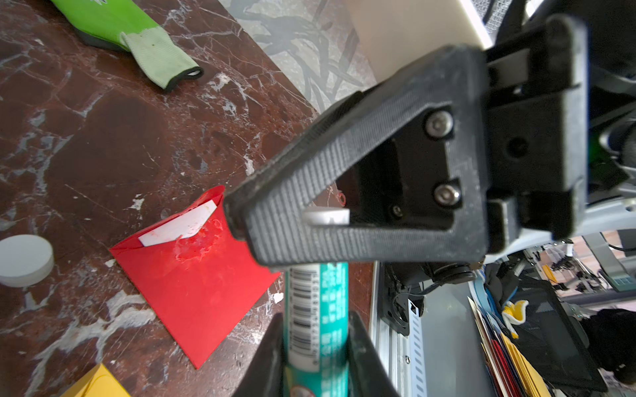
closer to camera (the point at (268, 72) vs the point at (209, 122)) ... the point at (209, 122)
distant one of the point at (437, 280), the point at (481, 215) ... the point at (437, 280)
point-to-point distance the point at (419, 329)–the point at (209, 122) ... 46.0 cm
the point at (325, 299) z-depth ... 6.5 cm
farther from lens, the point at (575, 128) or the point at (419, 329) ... the point at (419, 329)
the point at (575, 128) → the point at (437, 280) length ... 33.7 cm
